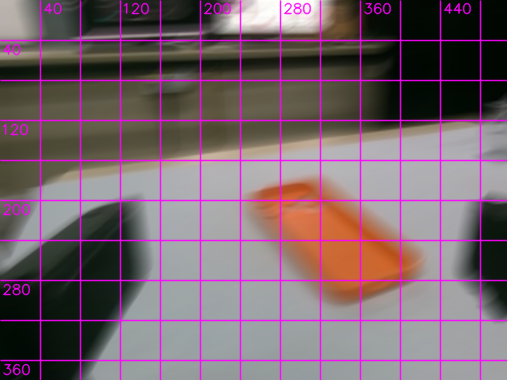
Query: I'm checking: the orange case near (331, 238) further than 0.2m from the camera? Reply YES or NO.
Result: YES
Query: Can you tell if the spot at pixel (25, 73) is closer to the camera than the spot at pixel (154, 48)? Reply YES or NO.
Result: YES
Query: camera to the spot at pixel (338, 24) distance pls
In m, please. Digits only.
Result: 1.98
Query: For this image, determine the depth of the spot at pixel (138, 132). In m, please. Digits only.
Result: 1.42
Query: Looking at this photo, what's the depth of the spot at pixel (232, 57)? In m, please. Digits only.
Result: 1.44
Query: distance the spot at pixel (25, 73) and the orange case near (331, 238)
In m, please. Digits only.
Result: 1.33
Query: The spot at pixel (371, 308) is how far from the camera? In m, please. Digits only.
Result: 0.21
